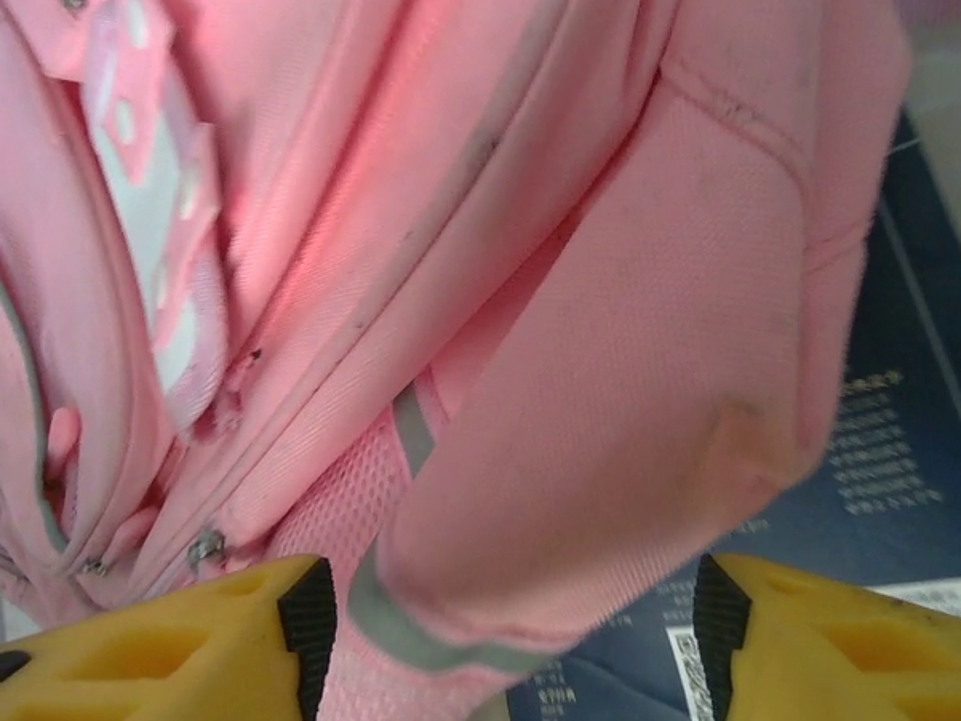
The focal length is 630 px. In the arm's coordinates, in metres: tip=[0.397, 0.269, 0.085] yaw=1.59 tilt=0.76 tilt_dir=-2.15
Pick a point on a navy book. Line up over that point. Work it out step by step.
Navy book: pixel (907, 512)
Where the gripper would land: (545, 568)
Offset right in the image ≈ 0.042 m
Offset up in the image ≈ 0.002 m
Image right, in the arm's axes = (cos(yaw), sin(yaw)) = (cos(1.59), sin(1.59)) = (-0.019, 1.000)
Image up, in the arm's axes = (-sin(yaw), cos(yaw)) = (-1.000, -0.019)
Move = offset right × image right + offset up × image up = 0.042 × (-0.019, 1.000) + 0.002 × (-1.000, -0.019) = (-0.003, 0.042) m
Target = tip + move = (0.397, 0.269) + (-0.003, 0.042) = (0.394, 0.311) m
Length of the move = √((-0.003)² + 0.042²) = 0.042 m
Lined up to begin with (within 0.02 m)? 0.042 ≥ 0.02, so no
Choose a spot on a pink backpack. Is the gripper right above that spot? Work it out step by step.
Pink backpack: pixel (400, 384)
Where the gripper would land: (545, 568)
Offset right in the image ≈ -0.044 m
Offset up in the image ≈ 0.026 m
Image right, in the arm's axes = (cos(yaw), sin(yaw)) = (cos(1.59), sin(1.59)) = (-0.019, 1.000)
Image up, in the arm's axes = (-sin(yaw), cos(yaw)) = (-1.000, -0.019)
Move = offset right × image right + offset up × image up = -0.044 × (-0.019, 1.000) + 0.026 × (-1.000, -0.019) = (-0.025, -0.044) m
Target = tip + move = (0.397, 0.269) + (-0.025, -0.044) = (0.372, 0.225) m
Length of the move = √((-0.025)² + (-0.044)²) = 0.051 m
Lined up (within 0.02 m)? 0.051 ≥ 0.02, so no
